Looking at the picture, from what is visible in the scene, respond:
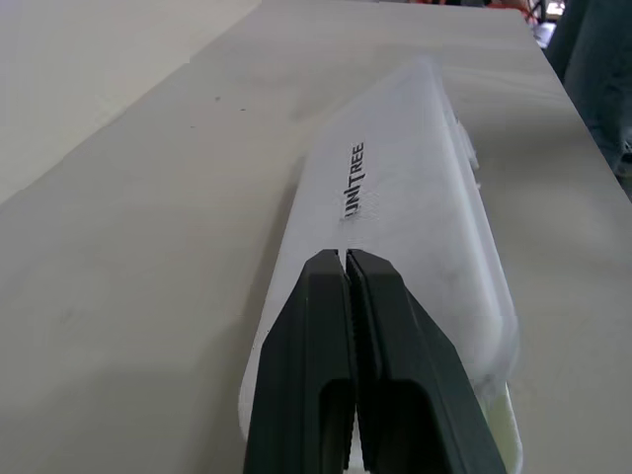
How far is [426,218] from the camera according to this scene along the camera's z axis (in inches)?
4.83

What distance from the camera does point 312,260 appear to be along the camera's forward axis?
0.086 meters

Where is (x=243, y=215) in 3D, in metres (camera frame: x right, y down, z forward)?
(-0.042, -0.013, 0.223)

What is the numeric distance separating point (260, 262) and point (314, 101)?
208 millimetres

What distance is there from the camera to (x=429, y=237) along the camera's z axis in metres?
0.117

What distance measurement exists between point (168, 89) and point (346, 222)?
0.297 m

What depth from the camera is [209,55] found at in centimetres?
43.5

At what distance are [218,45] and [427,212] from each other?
43.1cm

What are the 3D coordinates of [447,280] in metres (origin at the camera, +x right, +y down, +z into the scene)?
(0.035, 0.011, 0.103)

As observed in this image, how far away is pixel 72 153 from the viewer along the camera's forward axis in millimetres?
283

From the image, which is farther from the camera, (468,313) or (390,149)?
(390,149)

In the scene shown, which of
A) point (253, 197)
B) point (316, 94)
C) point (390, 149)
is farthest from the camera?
point (316, 94)

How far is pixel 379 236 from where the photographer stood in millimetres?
131

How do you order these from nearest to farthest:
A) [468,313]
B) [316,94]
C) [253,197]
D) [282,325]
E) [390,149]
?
1. [282,325]
2. [468,313]
3. [390,149]
4. [253,197]
5. [316,94]

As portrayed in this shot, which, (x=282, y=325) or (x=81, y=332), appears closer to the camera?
(x=282, y=325)

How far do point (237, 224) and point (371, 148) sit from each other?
86 mm

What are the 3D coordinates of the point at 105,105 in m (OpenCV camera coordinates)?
(-0.188, -0.120, 0.343)

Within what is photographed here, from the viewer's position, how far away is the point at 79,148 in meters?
0.288

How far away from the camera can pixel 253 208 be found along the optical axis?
22.8 centimetres

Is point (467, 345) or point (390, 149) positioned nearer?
point (467, 345)

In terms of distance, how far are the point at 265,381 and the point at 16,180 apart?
28.2 centimetres

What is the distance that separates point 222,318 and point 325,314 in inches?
4.53

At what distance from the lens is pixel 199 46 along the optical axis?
45.5 centimetres
